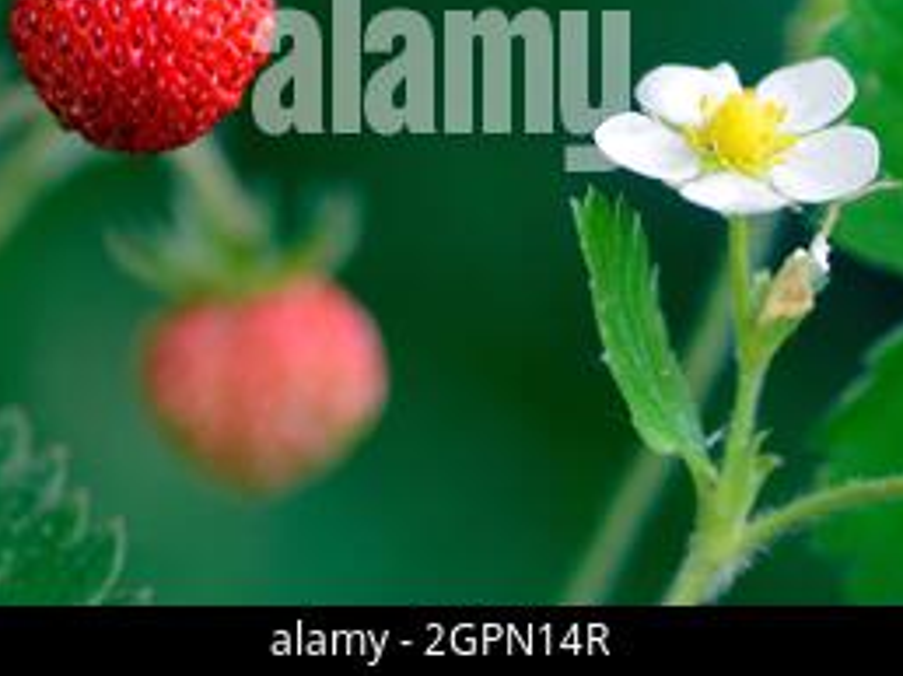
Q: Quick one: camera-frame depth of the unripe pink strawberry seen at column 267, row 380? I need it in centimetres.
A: Approximately 27.8 cm
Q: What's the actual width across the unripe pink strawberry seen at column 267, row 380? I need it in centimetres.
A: Approximately 1.4 cm
